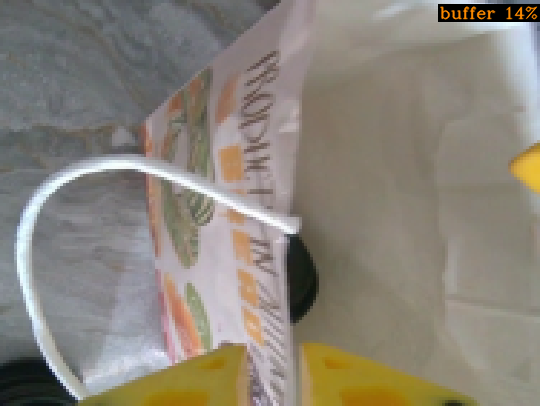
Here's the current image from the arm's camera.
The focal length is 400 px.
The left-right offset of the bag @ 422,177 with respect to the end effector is 3.3 inches to the right.
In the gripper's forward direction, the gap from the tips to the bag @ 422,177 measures 5.4 inches.
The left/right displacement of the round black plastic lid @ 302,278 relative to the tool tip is 0.9 inches to the right.
